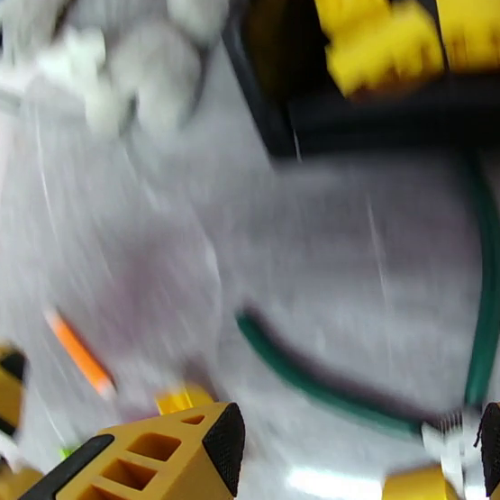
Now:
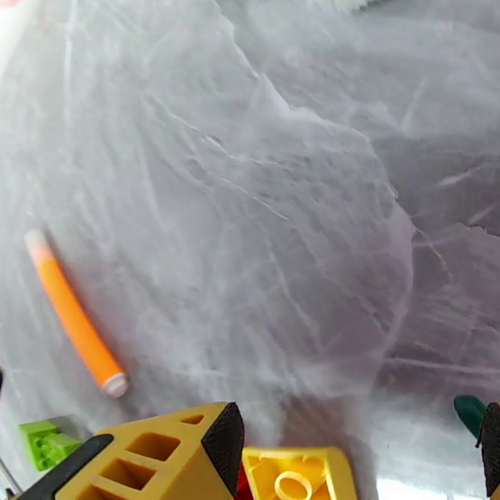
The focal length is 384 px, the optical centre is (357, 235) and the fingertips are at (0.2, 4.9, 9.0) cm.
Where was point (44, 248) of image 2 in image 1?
[59, 321]
